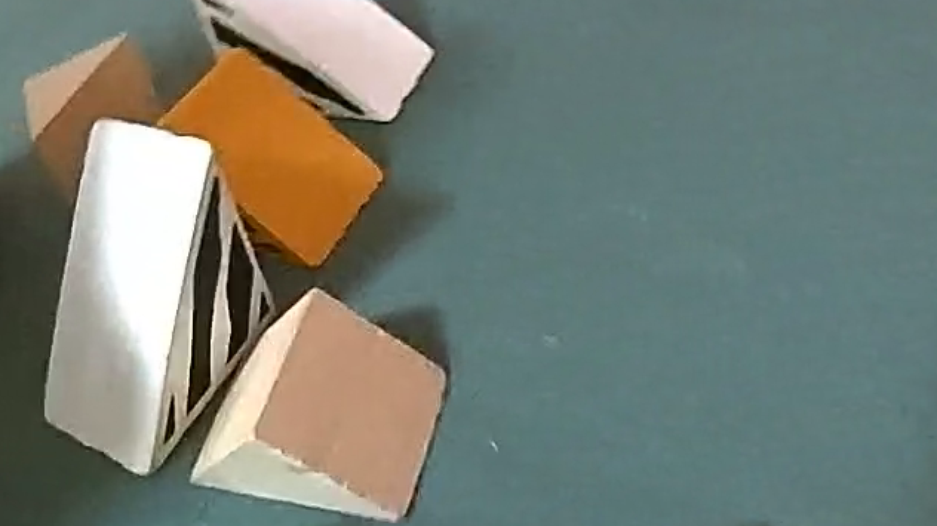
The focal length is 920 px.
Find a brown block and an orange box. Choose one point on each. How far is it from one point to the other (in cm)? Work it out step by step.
Brown block: at (95, 86), depth ≈ 18.9 cm
Orange box: at (292, 174), depth ≈ 18.0 cm
Offset in the image plane ≈ 5.1 cm
Depth offset = 18.9 - 18.0 = 0.9 cm
Straight-line distance = √(offset in the image plane² + depth offset²) = √(5.1² + 0.9²) = 5.2 cm
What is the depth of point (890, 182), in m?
0.171
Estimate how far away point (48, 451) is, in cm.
15.9
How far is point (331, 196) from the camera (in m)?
0.184
